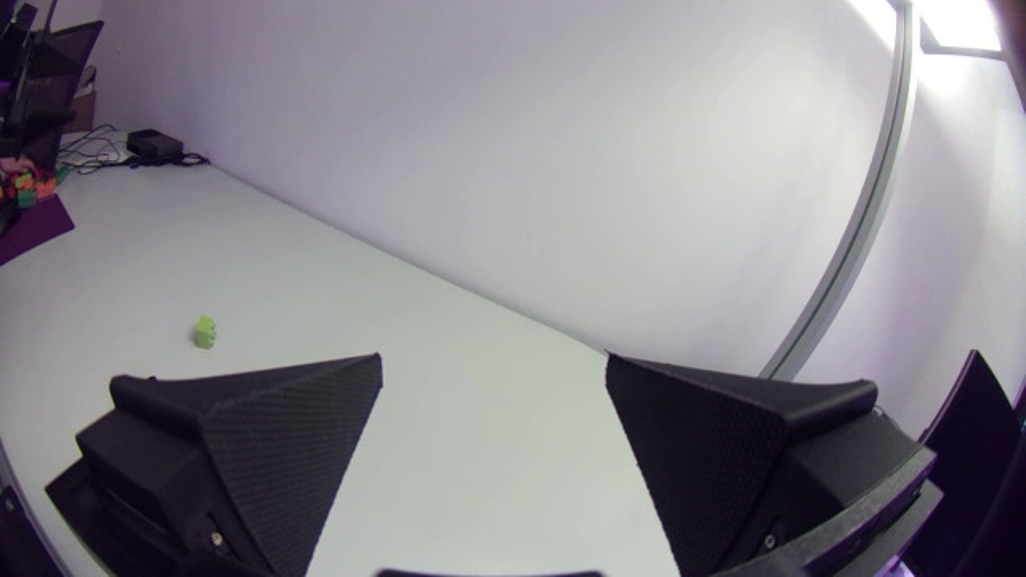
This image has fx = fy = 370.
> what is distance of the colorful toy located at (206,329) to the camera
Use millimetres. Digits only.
355
